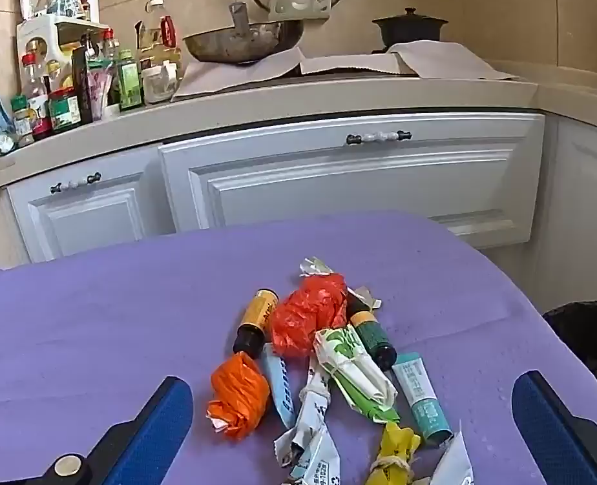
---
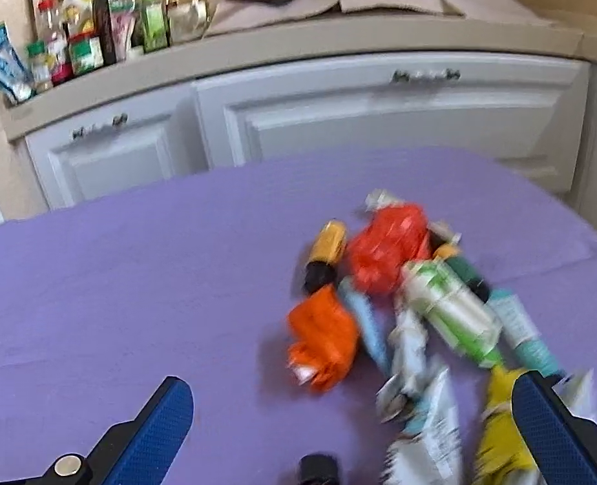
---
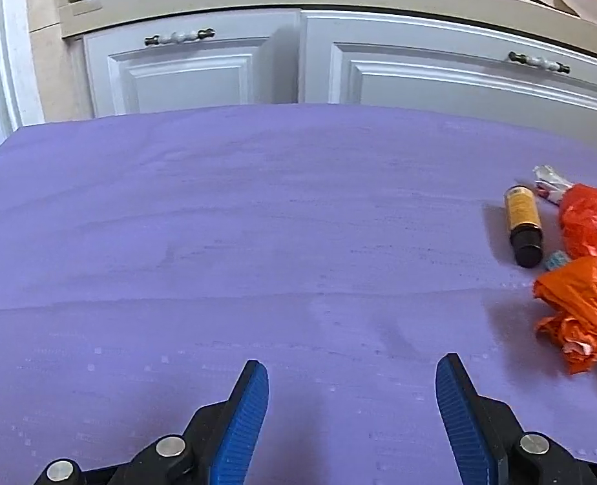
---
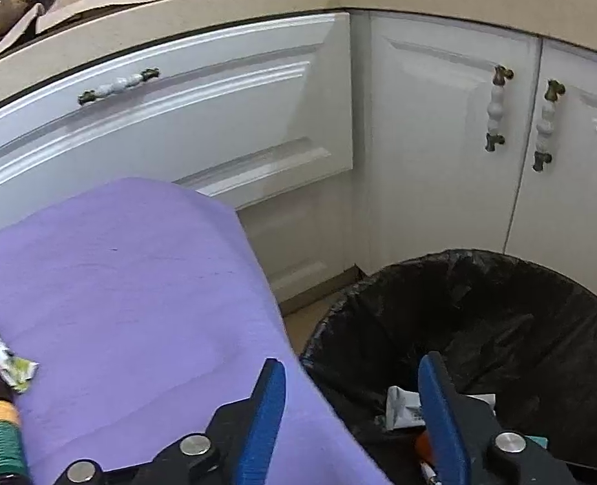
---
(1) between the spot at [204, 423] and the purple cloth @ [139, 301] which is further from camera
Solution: purple cloth @ [139, 301]
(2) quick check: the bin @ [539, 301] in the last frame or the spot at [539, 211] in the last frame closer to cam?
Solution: bin @ [539, 301] in the last frame
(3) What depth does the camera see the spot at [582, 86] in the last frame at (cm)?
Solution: 33
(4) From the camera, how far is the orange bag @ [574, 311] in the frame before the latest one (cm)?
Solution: 15
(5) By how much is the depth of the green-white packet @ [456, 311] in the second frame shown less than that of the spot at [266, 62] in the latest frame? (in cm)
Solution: 37
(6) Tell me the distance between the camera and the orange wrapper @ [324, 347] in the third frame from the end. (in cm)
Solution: 20
